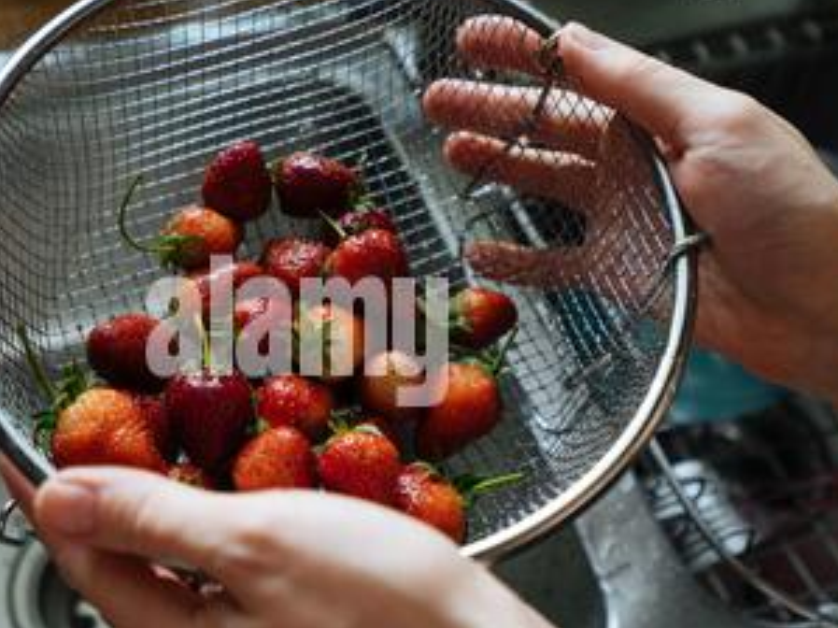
To pick up the red strawberry located at [189, 236], how wide is it across?
2.2 cm
Okay, and how long is the strawberry located at [444, 497]?
3.6 cm
How long is the red strawberry located at [189, 236], measured along its longest visible side?
4.0 cm
How far away from the viewer does the strawberry located at [444, 497] sit?
47.9 cm
What's the length of the vector from the strawberry located at [444, 497] to the red strawberry located at [189, 236]?
13.0 cm
Depth reading at the red strawberry located at [189, 236]?
53.9 cm
